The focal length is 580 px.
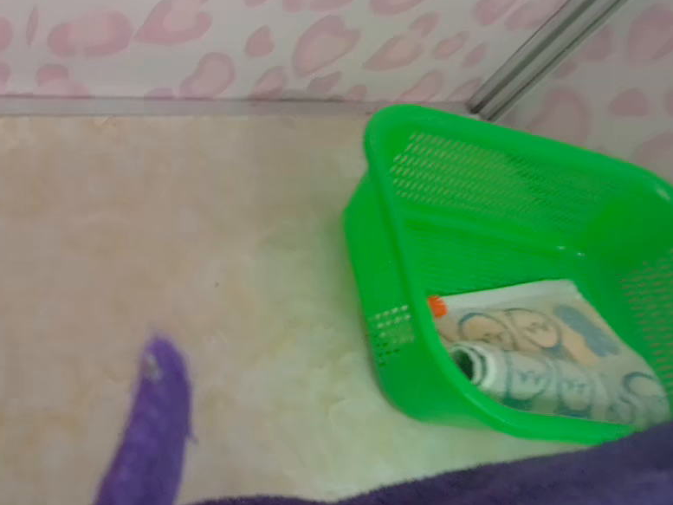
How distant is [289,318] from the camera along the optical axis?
493mm

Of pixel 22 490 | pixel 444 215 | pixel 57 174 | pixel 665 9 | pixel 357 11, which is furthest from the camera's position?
pixel 665 9

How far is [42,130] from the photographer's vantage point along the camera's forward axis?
441 millimetres

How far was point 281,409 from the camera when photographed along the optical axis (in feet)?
1.465

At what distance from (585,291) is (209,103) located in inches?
16.45

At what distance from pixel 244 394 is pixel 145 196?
0.559 ft

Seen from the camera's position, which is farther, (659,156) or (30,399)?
(659,156)

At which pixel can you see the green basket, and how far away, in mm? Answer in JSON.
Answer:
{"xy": [573, 191], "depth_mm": 685}

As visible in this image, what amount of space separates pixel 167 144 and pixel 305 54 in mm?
185

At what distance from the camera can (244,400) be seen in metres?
0.433

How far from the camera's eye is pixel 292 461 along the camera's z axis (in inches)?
17.01

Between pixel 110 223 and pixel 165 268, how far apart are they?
2.18 inches

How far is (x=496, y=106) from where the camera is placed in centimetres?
84.9

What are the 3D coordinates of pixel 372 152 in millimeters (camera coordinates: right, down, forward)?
(22, -74, 494)

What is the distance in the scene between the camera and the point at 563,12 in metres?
0.769

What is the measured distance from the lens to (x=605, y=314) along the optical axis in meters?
0.709

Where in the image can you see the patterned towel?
[553,356]

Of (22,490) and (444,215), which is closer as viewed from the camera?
(22,490)

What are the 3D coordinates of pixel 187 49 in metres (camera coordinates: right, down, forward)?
(-0.137, -0.179, 0.529)
